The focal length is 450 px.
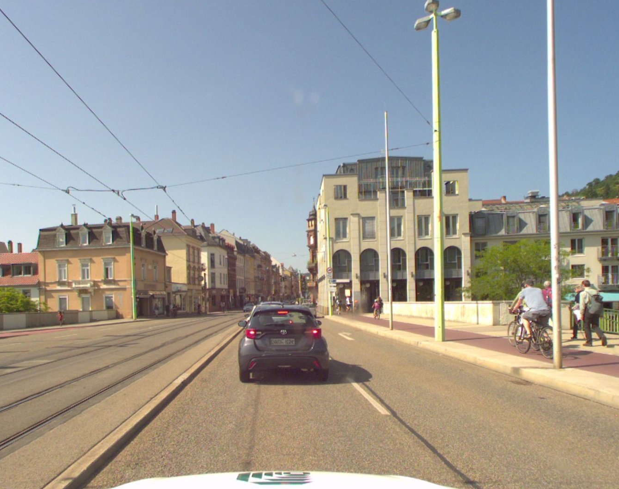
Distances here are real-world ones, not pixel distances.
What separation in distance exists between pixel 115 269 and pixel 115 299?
327 cm

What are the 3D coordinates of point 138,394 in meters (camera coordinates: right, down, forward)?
(-2.78, 2.37, 6.80)

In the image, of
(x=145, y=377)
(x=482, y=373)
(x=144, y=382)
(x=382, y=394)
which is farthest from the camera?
(x=482, y=373)

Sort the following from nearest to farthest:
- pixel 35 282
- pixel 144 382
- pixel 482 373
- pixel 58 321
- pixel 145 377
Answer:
1. pixel 144 382
2. pixel 145 377
3. pixel 482 373
4. pixel 58 321
5. pixel 35 282

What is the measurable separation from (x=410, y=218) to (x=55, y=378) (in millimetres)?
43407

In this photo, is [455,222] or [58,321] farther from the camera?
[455,222]

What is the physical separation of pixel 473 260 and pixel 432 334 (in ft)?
114

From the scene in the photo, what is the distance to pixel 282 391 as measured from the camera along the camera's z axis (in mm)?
7498

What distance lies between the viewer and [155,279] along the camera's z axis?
55715 millimetres

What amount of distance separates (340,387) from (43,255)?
169 feet

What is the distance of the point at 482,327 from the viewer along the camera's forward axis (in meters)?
19.6

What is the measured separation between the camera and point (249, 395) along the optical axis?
7.82 meters

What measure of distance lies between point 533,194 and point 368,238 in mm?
31418

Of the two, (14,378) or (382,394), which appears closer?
(382,394)

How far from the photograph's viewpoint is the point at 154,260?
55691 millimetres

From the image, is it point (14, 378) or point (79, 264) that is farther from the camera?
point (79, 264)

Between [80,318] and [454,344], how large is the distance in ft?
121

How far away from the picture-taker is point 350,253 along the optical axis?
48.2 meters

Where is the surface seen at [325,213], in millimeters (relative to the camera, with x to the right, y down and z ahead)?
(1411, -3124, 48560)

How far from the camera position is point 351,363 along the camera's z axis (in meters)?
11.0

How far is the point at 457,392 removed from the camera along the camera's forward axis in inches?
296

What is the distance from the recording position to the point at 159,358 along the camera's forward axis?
1149cm

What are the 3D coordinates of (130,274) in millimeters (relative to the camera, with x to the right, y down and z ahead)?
(-20030, 3244, 48269)
